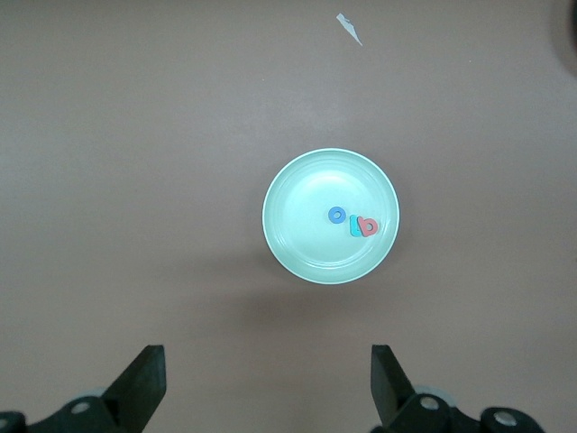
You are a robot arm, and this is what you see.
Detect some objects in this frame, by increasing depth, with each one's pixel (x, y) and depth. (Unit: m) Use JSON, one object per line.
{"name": "white paper scrap", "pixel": [345, 23], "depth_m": 0.497}
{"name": "mint green plate", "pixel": [308, 207], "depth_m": 0.522}
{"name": "teal letter", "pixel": [355, 231], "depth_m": 0.523}
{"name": "red letter", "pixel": [369, 226], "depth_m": 0.523}
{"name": "blue letter o", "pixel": [336, 215], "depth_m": 0.524}

